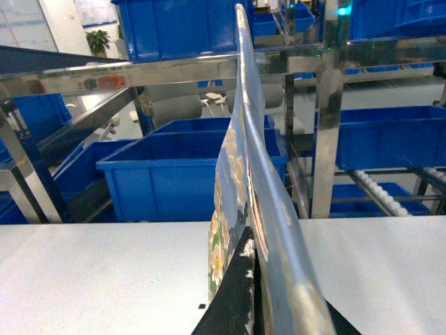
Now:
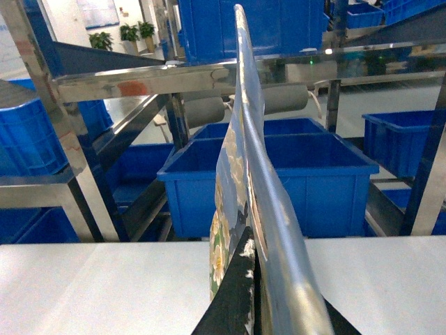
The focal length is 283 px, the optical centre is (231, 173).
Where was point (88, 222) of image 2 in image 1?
[33, 205]
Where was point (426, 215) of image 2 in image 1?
[322, 200]
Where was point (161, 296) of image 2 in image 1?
[83, 268]
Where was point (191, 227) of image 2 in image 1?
[129, 212]
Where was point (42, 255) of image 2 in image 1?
out of view
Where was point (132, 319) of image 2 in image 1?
[53, 285]
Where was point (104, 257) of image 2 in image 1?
[44, 236]
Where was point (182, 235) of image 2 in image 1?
[121, 218]
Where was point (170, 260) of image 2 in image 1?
[99, 238]
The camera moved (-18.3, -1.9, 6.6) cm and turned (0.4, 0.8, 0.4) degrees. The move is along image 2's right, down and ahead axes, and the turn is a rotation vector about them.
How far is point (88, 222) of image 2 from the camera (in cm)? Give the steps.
Same point in image 1: (33, 205)
Lens distortion: small
With the camera's turn undone = (33, 205) rotated by (-0.4, -0.8, -0.4) degrees = (27, 209)
Parallax in x = 27 − 88 = -61 px
Pixels from centre = 27 − 231 = -204 px
Depth = (focal length × move right − pixels from centre × move ahead) / parallax = (283 × (-18.3) − (-204) × 6.6) / (-61) = (-5178.9 − (-1346.4)) / (-61) = -3832.5 / (-61) = 62.8 cm
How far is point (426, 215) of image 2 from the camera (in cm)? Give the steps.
Same point in image 1: (322, 200)
Lens distortion: small
With the camera's turn undone = (322, 200) rotated by (-0.4, -0.8, -0.4) degrees = (318, 201)
Parallax in x = 318 − 426 = -108 px
Pixels from centre = 318 − 231 = 87 px
Depth = (focal length × move right − pixels from centre × move ahead) / parallax = (283 × (-18.3) − 87 × 6.6) / (-108) = (-5178.9 − 574.2) / (-108) = -5753.1 / (-108) = 53.3 cm
